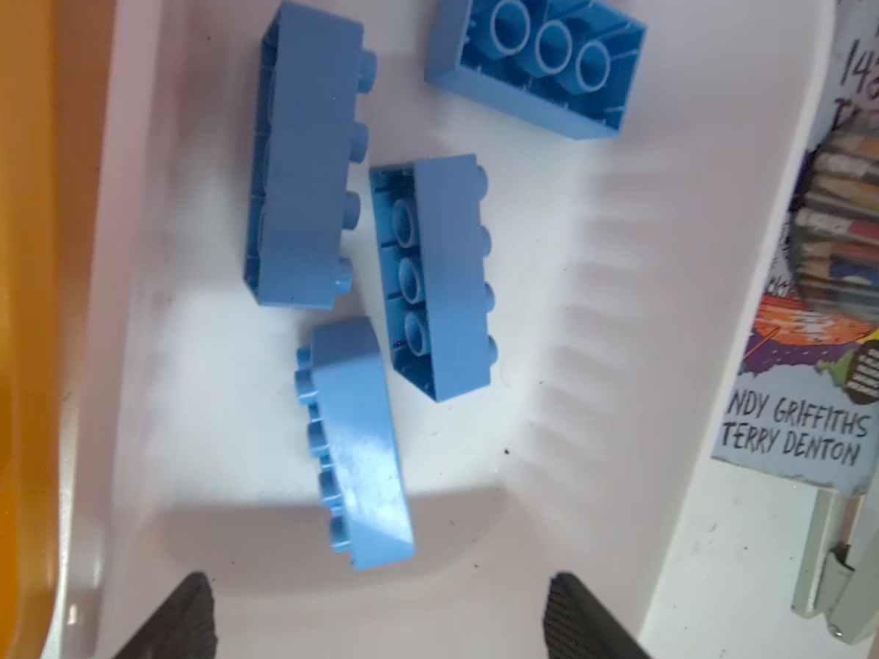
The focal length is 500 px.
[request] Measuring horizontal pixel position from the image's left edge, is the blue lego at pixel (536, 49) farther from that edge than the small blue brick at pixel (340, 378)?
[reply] yes
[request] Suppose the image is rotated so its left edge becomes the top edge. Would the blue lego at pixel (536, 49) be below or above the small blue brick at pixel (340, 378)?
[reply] below
